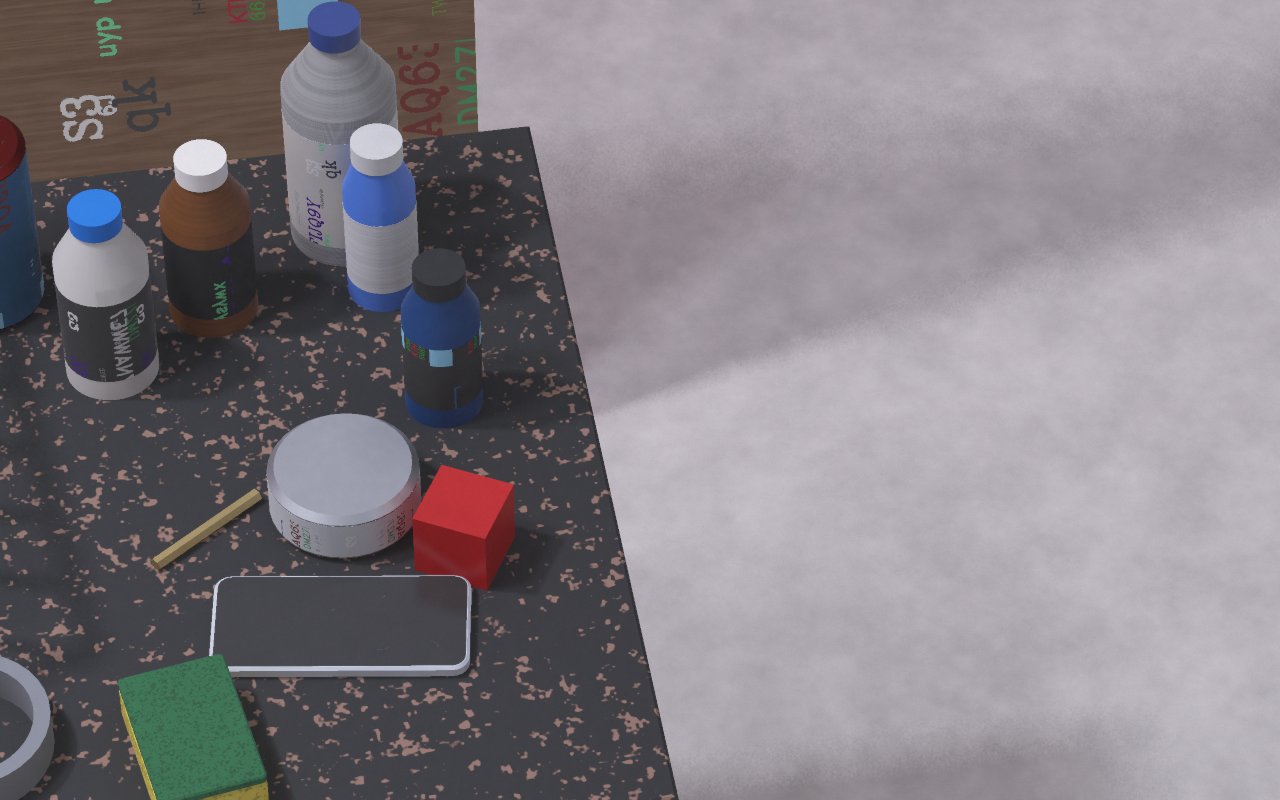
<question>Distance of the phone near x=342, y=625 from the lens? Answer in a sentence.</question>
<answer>It's roughly 2.46 m from the lens.</answer>
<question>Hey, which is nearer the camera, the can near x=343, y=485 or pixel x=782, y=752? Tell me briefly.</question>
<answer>Should be the can near x=343, y=485.</answer>
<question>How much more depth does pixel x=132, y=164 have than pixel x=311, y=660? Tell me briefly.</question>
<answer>0.74 m behind.</answer>
